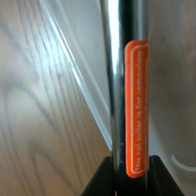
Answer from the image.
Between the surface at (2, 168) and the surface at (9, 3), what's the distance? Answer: around 237 mm
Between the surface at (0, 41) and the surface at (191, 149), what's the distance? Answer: around 272 mm
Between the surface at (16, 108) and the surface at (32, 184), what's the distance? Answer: around 120 mm
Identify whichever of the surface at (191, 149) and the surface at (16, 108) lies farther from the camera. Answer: the surface at (16, 108)
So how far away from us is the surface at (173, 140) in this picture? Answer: around 238 mm
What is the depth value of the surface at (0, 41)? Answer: around 282 mm
